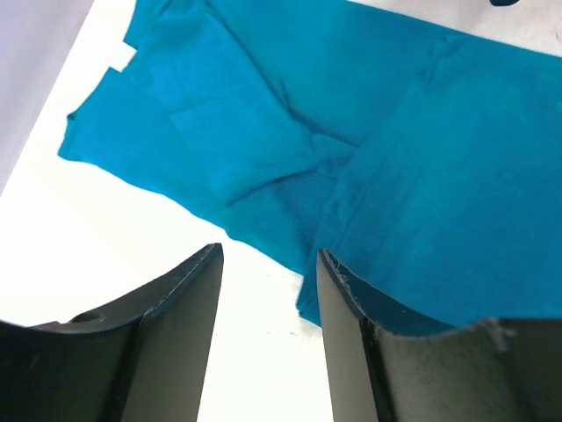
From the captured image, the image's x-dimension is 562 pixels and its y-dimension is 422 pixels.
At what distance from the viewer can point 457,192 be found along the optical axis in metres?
0.20

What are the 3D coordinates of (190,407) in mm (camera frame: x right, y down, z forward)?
(-26, 57, 102)

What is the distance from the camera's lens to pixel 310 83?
9.66 inches

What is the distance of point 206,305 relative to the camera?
121mm

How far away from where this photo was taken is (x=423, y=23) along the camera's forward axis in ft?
0.73

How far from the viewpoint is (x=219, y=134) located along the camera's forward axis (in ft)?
0.84

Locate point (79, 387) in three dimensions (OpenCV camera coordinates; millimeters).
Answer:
(-30, 26, 52)

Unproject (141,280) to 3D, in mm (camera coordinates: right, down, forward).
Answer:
(-112, 54, 281)

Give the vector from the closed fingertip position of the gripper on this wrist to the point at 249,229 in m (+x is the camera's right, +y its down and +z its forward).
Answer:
(-0.016, -0.007, 0.093)

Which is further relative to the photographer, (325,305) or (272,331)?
(272,331)

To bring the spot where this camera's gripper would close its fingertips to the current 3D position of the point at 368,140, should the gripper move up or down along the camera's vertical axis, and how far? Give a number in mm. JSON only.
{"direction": "up", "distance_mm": 65}

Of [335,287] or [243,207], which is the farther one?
[243,207]

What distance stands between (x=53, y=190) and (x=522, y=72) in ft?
1.29

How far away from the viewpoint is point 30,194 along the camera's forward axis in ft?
1.15

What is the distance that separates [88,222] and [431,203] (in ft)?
0.94

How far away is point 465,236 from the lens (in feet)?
0.65

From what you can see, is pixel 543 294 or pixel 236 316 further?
pixel 236 316

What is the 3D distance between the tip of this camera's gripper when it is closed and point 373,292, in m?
0.06

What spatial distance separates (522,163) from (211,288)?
0.601ft

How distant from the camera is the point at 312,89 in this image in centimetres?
24.4

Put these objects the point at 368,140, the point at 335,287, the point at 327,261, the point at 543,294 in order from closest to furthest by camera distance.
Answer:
the point at 335,287, the point at 327,261, the point at 543,294, the point at 368,140

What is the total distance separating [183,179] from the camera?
26.6 cm

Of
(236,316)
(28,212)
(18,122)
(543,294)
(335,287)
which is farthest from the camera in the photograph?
(18,122)

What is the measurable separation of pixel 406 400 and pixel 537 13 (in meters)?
0.25

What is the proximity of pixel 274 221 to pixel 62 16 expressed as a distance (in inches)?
13.55

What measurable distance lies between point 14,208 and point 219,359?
0.28 metres

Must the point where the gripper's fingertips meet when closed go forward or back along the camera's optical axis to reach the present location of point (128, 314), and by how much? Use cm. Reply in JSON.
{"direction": "back", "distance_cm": 7.4}
